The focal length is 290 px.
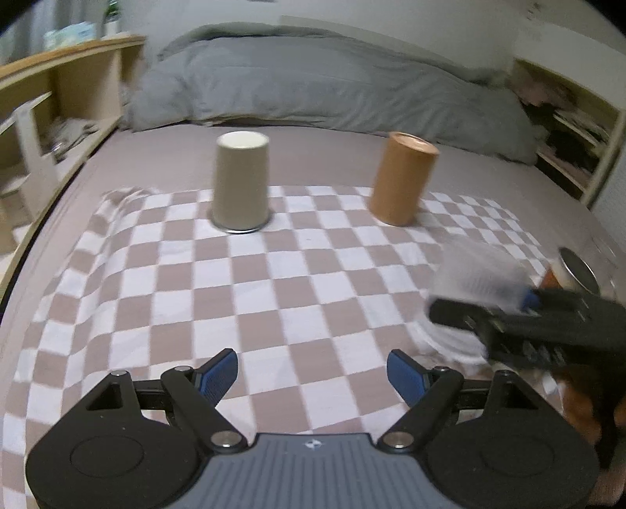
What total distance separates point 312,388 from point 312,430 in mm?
36

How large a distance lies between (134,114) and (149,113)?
0.049 meters

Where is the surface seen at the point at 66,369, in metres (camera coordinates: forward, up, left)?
(0.212, -0.085, 0.252)

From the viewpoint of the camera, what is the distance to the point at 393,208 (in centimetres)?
38.6

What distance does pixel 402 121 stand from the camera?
0.949 metres

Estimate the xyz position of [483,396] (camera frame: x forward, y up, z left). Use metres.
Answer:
(0.085, -0.039, -0.060)

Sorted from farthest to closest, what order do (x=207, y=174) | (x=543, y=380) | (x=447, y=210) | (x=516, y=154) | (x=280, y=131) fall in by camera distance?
1. (x=516, y=154)
2. (x=280, y=131)
3. (x=207, y=174)
4. (x=447, y=210)
5. (x=543, y=380)

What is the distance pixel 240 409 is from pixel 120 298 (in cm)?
16.4

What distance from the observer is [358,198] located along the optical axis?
0.434 meters

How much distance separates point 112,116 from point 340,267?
3.136 feet

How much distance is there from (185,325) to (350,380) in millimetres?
152

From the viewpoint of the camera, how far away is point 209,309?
26.1 centimetres

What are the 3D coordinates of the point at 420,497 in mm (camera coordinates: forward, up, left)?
(41, -39, -20)

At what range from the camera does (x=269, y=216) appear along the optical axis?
1.208ft

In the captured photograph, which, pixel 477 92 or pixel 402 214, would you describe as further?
pixel 477 92

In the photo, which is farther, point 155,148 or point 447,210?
point 155,148

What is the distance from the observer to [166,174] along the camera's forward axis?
1.715ft

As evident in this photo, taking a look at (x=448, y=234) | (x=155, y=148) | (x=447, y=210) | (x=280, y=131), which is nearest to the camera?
(x=448, y=234)

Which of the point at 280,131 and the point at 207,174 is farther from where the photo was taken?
the point at 280,131

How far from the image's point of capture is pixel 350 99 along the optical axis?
0.858 metres

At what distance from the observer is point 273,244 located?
33.4 cm

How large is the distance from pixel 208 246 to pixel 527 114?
192.2 centimetres

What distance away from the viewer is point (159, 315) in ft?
0.799
